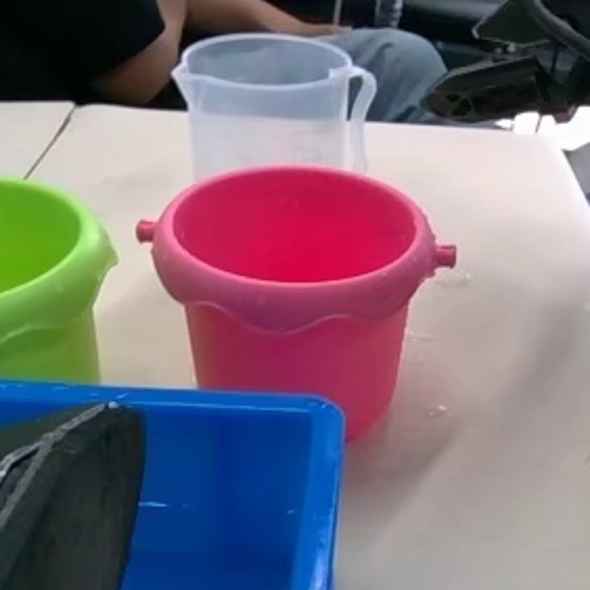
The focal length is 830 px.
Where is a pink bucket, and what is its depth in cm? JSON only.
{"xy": [296, 264], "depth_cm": 41.1}
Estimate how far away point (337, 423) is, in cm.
26.9
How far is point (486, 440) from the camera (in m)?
0.401
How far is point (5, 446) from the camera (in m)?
0.074
